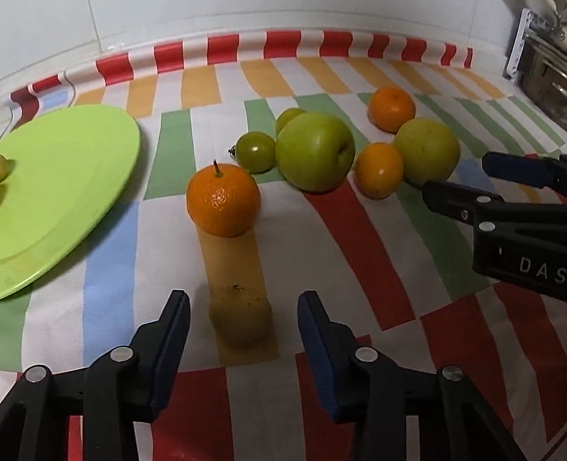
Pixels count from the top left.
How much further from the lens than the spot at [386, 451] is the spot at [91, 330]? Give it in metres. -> about 0.077 m
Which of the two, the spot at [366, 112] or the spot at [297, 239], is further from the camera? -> the spot at [366, 112]
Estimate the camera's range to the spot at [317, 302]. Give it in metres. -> about 0.104 m
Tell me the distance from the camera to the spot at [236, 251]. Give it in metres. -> about 0.161 m
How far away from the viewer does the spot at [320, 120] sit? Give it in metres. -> about 0.165 m
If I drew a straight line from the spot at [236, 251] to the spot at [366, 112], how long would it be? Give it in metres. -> about 0.190 m
